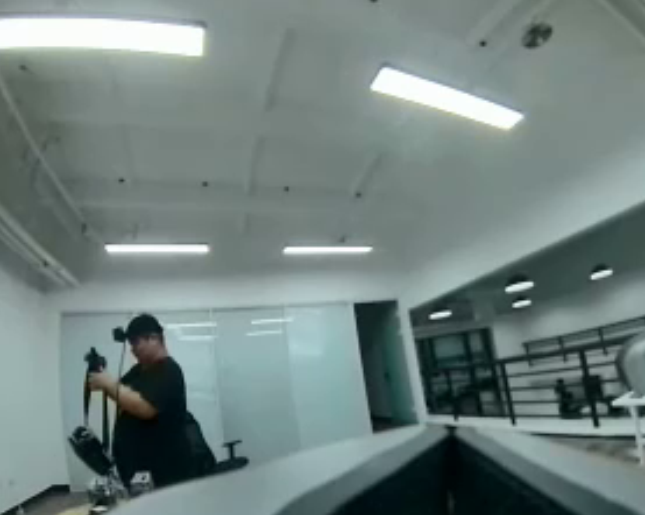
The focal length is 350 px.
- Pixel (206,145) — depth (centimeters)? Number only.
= 395.1
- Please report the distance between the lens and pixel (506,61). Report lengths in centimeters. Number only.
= 263.0
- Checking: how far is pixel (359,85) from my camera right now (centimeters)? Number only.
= 314.4
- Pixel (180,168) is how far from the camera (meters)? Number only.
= 4.324
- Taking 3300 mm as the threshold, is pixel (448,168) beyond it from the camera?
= yep
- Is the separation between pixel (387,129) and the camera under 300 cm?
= nope
